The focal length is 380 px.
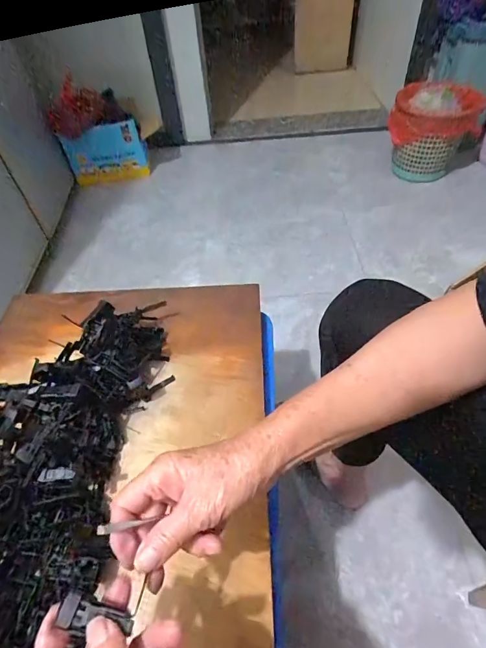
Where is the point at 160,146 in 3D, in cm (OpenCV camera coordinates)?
(-29.5, -63.4, 136.8)

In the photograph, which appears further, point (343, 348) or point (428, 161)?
point (428, 161)

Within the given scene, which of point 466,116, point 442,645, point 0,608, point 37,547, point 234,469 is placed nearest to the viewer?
point 234,469

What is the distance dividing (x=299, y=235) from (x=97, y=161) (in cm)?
74.5

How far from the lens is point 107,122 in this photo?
1.23 meters

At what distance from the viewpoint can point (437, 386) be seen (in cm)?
30.1

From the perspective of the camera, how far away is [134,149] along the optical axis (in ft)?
4.38

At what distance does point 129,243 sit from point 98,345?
2.439ft

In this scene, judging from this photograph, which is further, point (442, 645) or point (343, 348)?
point (442, 645)

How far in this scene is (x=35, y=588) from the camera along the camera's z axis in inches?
12.93

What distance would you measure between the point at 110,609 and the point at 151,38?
1498 millimetres

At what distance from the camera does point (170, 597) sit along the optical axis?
0.35 metres

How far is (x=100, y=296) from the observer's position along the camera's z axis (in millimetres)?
611

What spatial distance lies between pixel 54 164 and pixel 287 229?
788mm

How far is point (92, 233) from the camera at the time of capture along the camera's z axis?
1264 mm

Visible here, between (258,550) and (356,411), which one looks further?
(258,550)

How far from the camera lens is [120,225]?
4.075ft

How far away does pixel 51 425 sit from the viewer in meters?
0.42

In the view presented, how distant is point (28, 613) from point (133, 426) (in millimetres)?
192

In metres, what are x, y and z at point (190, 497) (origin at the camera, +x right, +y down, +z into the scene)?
(-0.036, 0.121, 0.267)

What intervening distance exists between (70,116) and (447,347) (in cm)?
131.0

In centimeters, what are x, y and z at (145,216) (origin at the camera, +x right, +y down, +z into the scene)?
(-33.8, -37.3, 132.9)

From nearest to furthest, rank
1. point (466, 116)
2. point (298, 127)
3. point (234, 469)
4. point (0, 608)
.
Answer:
point (234, 469)
point (0, 608)
point (466, 116)
point (298, 127)
